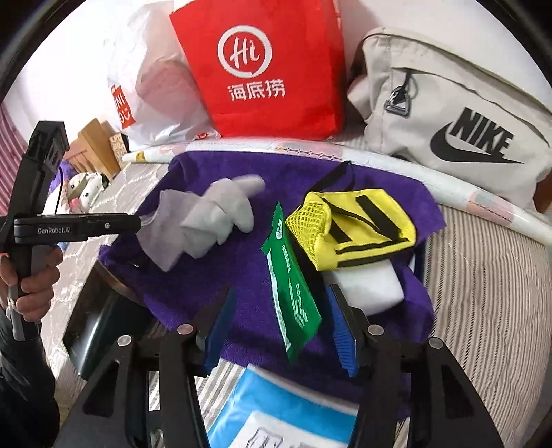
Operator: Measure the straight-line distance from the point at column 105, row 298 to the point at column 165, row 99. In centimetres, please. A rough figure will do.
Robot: Looks like 33 cm.
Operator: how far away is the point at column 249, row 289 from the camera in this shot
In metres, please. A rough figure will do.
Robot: It's about 0.19 m away.
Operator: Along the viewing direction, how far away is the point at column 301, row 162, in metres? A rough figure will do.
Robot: 0.23 m, roughly.
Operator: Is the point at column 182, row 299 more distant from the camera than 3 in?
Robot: Yes.
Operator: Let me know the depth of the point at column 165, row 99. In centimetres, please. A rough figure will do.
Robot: Somewhere near 28 cm.
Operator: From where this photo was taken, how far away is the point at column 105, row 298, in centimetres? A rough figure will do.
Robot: Looks like 14 cm.
